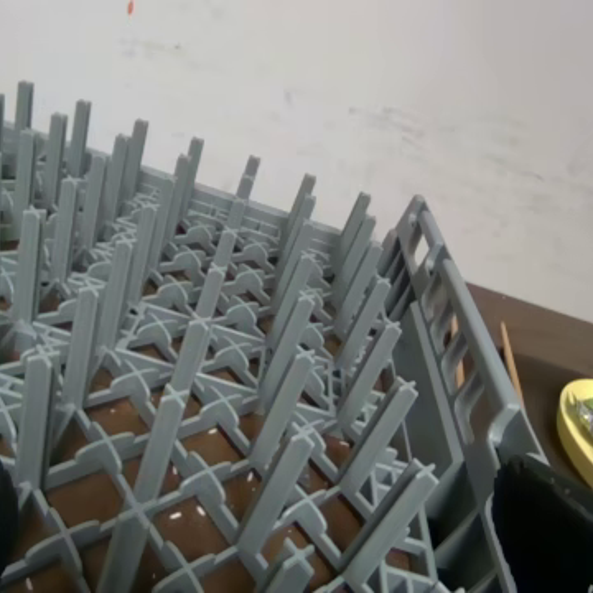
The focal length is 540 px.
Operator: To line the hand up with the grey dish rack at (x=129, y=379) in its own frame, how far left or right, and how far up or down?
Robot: Go 6.9 cm to the left and 10.9 cm down.
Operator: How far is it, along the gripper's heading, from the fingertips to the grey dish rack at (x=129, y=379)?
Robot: Something like 18.8 cm.
